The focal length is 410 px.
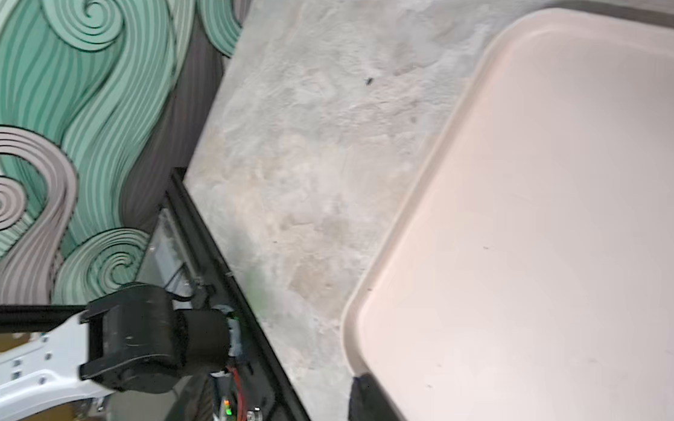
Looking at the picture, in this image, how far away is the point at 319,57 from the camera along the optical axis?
422mm

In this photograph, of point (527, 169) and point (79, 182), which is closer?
point (527, 169)

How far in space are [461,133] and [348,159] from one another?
0.110 metres

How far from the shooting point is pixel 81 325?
35.4cm

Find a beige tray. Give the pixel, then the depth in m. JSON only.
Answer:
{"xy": [621, 275], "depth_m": 0.231}

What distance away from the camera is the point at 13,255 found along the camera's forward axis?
58.2cm

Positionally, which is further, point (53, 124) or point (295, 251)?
point (53, 124)

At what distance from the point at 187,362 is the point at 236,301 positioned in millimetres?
82

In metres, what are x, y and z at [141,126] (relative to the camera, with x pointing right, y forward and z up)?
(-0.302, 0.584, 0.122)

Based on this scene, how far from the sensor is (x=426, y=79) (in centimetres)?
32.7

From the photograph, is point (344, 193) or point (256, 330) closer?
point (344, 193)

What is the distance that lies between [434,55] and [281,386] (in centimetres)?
30.9

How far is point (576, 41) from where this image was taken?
254 millimetres

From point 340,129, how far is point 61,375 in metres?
0.321

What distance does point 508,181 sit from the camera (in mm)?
274

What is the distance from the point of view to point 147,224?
67.9 centimetres

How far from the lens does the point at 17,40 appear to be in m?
0.444

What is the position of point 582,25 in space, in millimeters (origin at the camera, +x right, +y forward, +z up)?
(139, 249, 102)
